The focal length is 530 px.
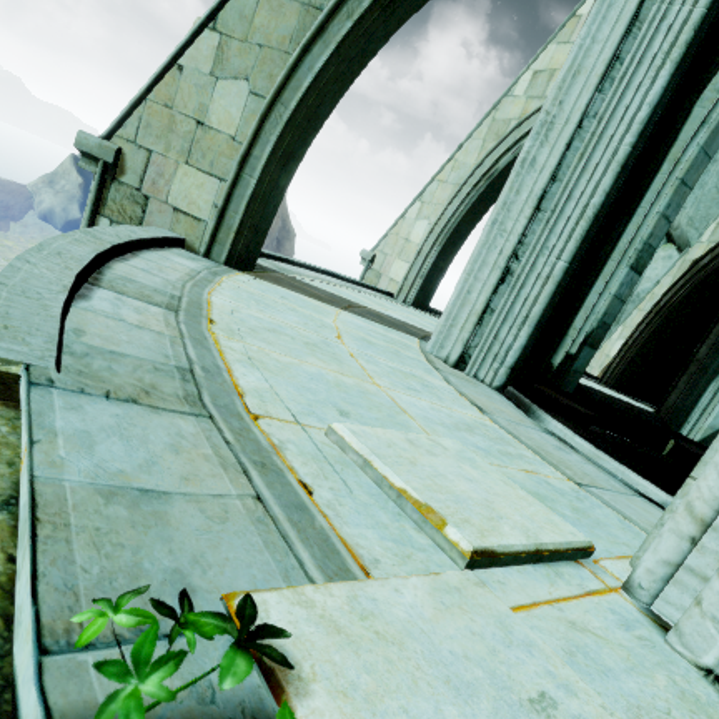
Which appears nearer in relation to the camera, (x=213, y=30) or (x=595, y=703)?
(x=595, y=703)

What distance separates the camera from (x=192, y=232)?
5.46m

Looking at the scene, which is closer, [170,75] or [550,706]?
[550,706]

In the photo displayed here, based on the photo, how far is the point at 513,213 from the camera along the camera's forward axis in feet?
17.2

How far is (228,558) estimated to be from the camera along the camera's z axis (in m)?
1.14

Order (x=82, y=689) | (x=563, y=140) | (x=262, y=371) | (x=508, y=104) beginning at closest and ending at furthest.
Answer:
(x=82, y=689)
(x=262, y=371)
(x=563, y=140)
(x=508, y=104)

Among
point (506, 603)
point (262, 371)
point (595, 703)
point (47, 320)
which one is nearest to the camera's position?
point (595, 703)

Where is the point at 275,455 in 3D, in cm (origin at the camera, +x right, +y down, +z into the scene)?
(-29, 33, 174)

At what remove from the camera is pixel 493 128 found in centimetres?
1028

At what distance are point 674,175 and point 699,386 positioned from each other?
381cm

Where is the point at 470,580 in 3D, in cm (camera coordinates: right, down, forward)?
(30, 62, 145)

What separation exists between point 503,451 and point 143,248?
3.24 m

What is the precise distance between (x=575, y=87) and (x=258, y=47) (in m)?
2.85

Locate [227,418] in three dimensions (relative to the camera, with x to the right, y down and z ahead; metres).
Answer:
(-0.48, 0.22, 1.86)

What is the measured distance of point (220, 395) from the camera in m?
2.04

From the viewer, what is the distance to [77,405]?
149 centimetres

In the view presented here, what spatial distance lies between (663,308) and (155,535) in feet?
43.7

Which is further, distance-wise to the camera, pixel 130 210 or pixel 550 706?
pixel 130 210

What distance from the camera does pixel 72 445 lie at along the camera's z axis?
1.29 metres

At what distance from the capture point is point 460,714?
0.96 metres

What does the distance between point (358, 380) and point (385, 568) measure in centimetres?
190

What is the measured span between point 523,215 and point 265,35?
113 inches

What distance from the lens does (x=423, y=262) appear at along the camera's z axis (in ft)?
35.7
